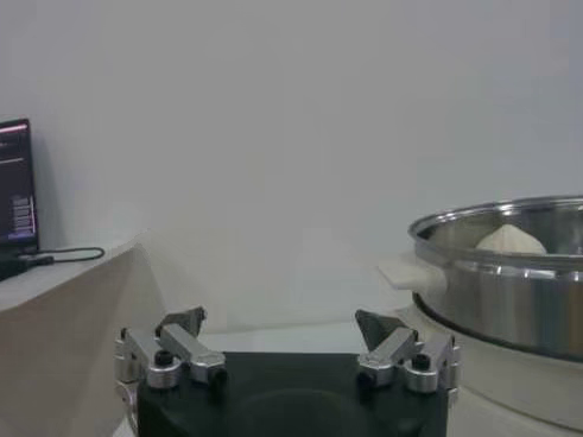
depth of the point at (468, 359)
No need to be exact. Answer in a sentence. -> The distance from the camera to the point at (468, 359) is 13 inches.
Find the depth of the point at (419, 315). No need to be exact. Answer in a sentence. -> From the lens, the point at (419, 315) is about 15 inches away.
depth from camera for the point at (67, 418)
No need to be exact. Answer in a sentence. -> In this image, the depth of the point at (67, 418) is roughly 32 inches.
